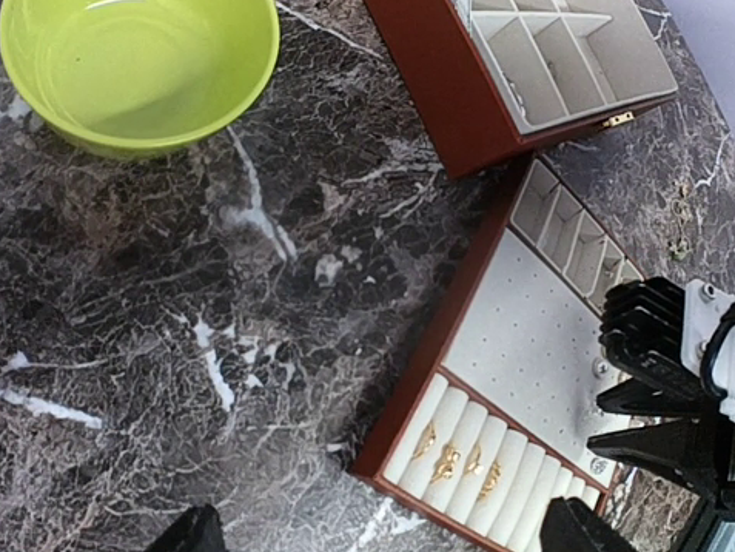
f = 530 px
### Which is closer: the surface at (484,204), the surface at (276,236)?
the surface at (276,236)

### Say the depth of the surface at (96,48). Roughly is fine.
roughly 20cm

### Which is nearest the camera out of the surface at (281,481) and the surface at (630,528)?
the surface at (281,481)

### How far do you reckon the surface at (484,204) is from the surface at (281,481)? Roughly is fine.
roughly 19cm

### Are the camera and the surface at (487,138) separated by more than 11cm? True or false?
true

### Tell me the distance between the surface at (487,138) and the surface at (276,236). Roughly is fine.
roughly 12cm

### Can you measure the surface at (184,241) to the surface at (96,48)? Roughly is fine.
roughly 10cm

